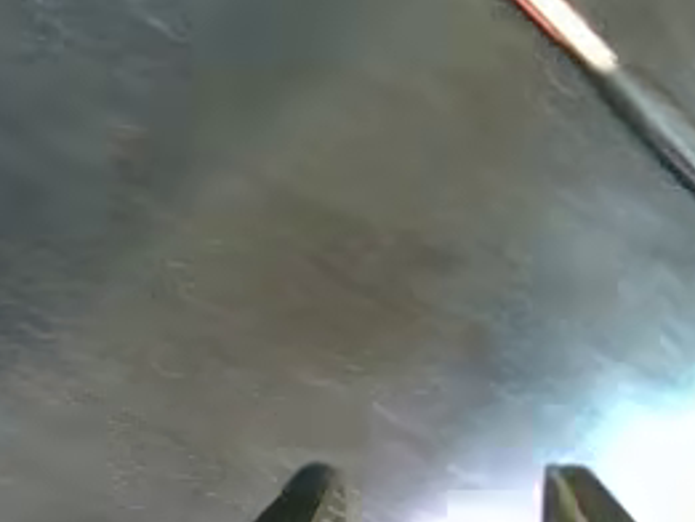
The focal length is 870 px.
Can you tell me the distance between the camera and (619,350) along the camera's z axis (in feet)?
0.881

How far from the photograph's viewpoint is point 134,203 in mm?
309

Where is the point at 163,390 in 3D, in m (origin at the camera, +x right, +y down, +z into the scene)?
(-0.060, 0.042, 0.300)

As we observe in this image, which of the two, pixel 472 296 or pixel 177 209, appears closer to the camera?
pixel 472 296

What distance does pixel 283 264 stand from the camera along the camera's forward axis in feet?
0.969

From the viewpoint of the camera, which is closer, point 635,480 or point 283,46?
point 635,480

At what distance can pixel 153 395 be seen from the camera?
301 mm

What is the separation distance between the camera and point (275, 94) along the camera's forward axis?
30.1 centimetres

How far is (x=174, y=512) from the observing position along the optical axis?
29.6 centimetres

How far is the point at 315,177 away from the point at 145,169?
60 mm

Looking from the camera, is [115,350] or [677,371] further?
[115,350]

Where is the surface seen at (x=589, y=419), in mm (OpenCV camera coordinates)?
(76, 49, 269)

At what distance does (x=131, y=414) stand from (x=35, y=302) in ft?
0.171

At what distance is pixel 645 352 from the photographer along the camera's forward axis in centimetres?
26.7

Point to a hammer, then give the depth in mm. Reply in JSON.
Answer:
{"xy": [579, 25], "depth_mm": 280}

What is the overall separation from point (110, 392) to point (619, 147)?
0.613 ft

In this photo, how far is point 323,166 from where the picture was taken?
11.63 inches
